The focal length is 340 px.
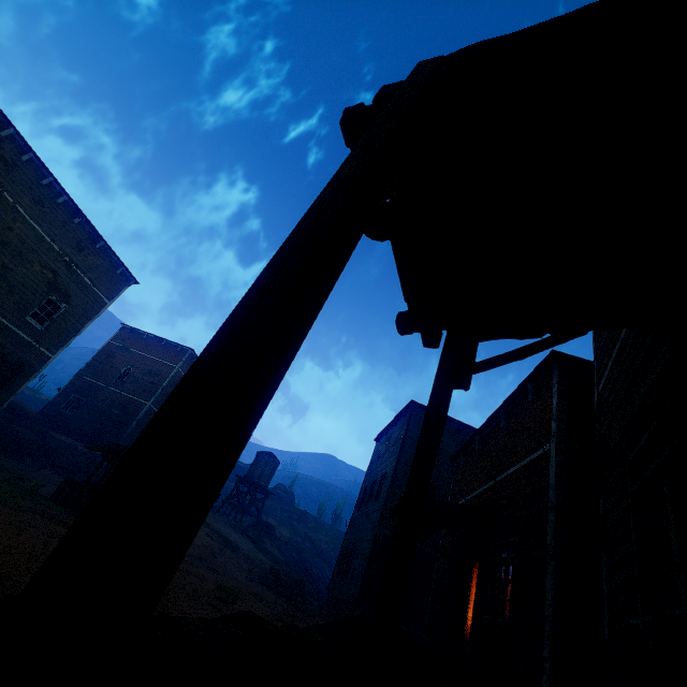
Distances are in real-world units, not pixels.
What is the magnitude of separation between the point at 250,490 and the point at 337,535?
73.6 feet

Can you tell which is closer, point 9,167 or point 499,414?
point 499,414

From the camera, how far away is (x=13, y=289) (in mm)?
15781

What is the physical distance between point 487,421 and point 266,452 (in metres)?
27.2

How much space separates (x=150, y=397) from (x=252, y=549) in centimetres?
1534

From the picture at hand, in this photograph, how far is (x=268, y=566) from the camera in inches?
888

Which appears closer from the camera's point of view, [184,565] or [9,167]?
[184,565]

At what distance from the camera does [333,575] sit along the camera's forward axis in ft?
70.5

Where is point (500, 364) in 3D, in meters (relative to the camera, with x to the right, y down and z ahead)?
(1.45, 0.19, 3.16)

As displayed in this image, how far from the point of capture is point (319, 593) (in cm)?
2727

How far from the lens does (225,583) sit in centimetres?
1074

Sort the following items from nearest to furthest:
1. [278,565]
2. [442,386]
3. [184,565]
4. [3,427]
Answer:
[442,386] → [184,565] → [3,427] → [278,565]

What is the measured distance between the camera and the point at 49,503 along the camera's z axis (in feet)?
31.1

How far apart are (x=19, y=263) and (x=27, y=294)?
4.77ft

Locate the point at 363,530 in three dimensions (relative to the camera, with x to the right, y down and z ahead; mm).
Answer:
(1100, 10378, 19031)

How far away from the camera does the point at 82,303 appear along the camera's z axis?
1867cm

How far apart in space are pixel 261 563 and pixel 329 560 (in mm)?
19432

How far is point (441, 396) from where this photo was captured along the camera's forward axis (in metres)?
3.05

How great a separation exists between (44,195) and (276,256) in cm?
2158

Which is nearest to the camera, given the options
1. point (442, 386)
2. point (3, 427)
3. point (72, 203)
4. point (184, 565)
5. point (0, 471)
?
point (442, 386)

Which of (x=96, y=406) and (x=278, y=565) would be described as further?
(x=96, y=406)

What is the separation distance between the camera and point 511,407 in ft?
32.7

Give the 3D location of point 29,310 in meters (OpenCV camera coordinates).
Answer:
(-15.11, -1.58, 16.53)
